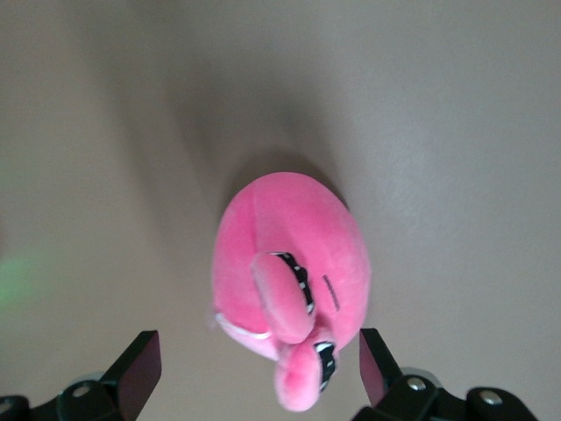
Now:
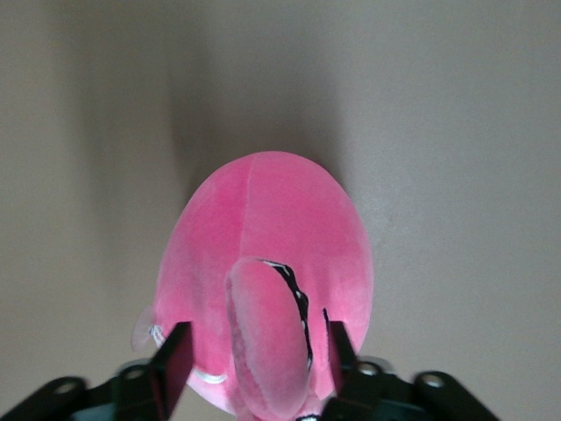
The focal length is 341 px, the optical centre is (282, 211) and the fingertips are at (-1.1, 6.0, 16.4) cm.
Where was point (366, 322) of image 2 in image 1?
[363, 278]
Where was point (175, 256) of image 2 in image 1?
[219, 264]
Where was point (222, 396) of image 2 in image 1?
[269, 346]
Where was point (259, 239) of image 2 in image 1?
[269, 239]
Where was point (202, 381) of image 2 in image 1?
[255, 339]
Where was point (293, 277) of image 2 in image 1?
[292, 258]
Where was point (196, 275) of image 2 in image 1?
[235, 273]
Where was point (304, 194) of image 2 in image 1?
[294, 201]
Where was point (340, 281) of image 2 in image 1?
[331, 255]
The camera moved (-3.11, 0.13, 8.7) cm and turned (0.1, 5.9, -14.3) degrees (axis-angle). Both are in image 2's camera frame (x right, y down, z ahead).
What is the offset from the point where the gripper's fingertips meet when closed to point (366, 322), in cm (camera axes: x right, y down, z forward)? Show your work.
In image 1: (363, 278)
Lens distortion: small
Corrected for the turn = (363, 278) rotated by (-0.1, -5.9, 14.3) degrees = (308, 291)
Disparity in x = 308 − 366 = -58 px
Pixels from centre = 308 − 282 = 26 px
Depth = (focal length × move right − pixels from centre × move ahead) / disparity = (341 × (-3.11) − 26 × 8.7) / (-58) = (-1060.51 − 226.2) / (-58) = -1286.71 / (-58) = 22.2 cm
Right of the camera = (x − centre x) × depth / focal length = (366 − 282) × 22.2 / 341 = 5.5 cm
Down from the camera = (y − centre y) × depth / focal length = (322 − 211) × 22.2 / 341 = 7.2 cm
From the fingertips = (right, down, depth) − fingertips = (5.5, 7.2, 22.2) − (-1.1, 6.0, 16.4) = (6.6, 1.2, 5.8) cm
Would closing now pinch that exact spot? no
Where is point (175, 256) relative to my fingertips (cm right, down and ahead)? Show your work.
In image 1: (219, 264)
Lens distortion: small, but the parallax is too slight for a reliable depth
Depth by eye ≈ 20.8 cm
Right of the camera = (x − centre x) × depth / focal length = (175 − 282) × 20.8 / 341 = -6.5 cm
Down from the camera = (y − centre y) × depth / focal length = (256 − 211) × 20.8 / 341 = 2.7 cm
From the fingertips = (right, down, depth) − fingertips = (-6.5, 2.7, 20.8) − (-1.1, 6.0, 16.4) = (-5.4, -3.3, 4.4) cm
Would closing now pinch that exact spot? no
